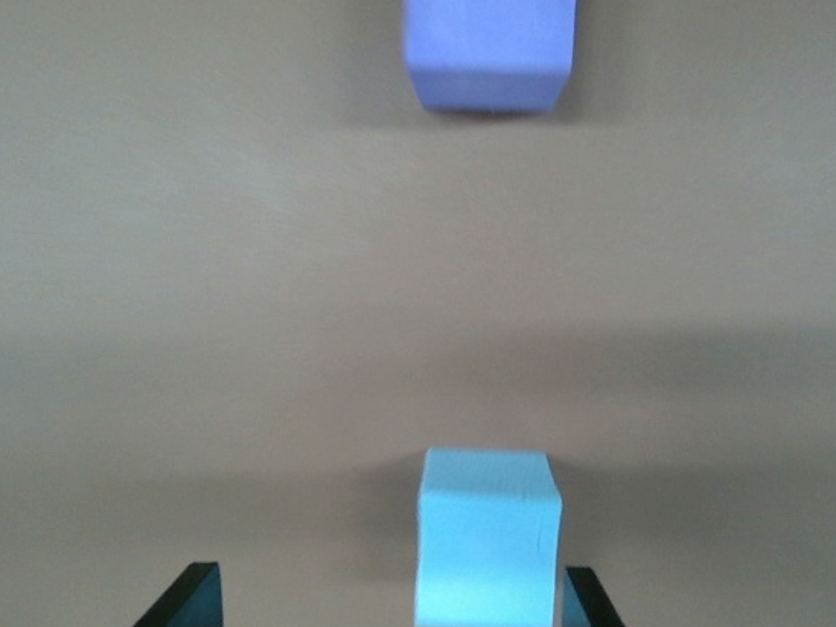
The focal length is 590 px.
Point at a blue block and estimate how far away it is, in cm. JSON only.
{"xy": [489, 539], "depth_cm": 23.8}
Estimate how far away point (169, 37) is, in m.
0.270
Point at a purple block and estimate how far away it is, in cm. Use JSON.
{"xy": [489, 52], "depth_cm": 21.0}
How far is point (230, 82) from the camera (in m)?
0.273
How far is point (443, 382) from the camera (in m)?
0.295
